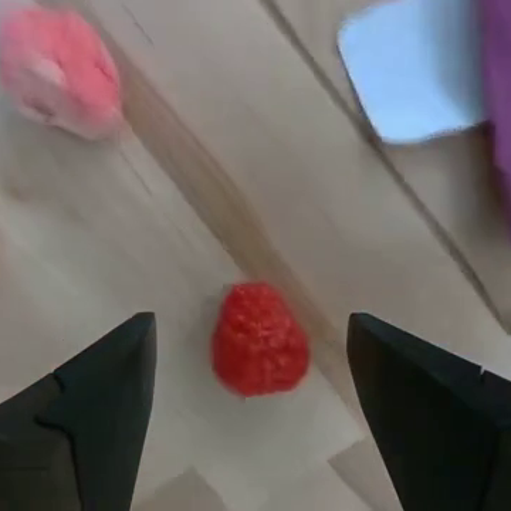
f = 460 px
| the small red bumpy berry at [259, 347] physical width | 2 cm. |
